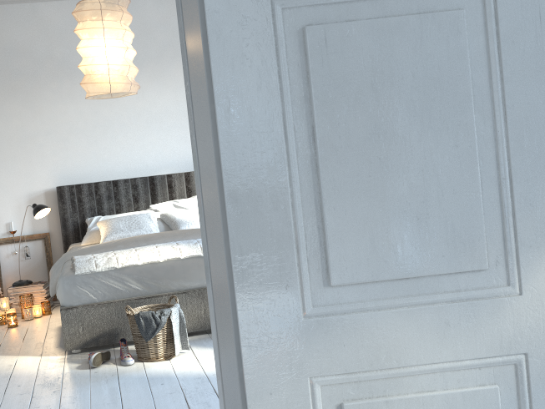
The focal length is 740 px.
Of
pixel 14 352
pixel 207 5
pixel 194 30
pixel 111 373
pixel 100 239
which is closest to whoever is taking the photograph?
pixel 207 5

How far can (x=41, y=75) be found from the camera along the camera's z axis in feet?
21.8

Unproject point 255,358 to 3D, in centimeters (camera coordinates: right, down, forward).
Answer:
(-3, 29, 141)

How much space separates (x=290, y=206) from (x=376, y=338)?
302 millimetres

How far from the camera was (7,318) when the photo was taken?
5769 mm

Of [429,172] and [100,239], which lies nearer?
[429,172]

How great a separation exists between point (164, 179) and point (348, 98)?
18.2 ft

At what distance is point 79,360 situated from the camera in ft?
15.1

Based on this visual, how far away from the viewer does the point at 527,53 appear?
1.42 metres

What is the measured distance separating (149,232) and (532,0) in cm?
496

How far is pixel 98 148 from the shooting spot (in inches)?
269

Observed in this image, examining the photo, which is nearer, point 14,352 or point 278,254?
point 278,254

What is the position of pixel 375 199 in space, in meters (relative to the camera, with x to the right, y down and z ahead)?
(0.19, -0.01, 1.41)

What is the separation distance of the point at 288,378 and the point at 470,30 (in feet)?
2.43

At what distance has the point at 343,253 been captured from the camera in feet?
4.64

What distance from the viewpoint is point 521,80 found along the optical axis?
1424 millimetres

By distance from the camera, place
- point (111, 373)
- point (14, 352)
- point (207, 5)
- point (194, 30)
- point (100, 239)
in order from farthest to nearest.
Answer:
point (100, 239) → point (14, 352) → point (111, 373) → point (194, 30) → point (207, 5)

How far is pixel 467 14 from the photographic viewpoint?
1414 millimetres

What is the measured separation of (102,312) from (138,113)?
8.73 feet

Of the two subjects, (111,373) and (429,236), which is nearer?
(429,236)

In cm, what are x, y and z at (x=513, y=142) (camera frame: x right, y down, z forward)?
(45, -12, 143)

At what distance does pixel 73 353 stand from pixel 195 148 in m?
3.45

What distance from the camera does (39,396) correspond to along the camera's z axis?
13.0ft
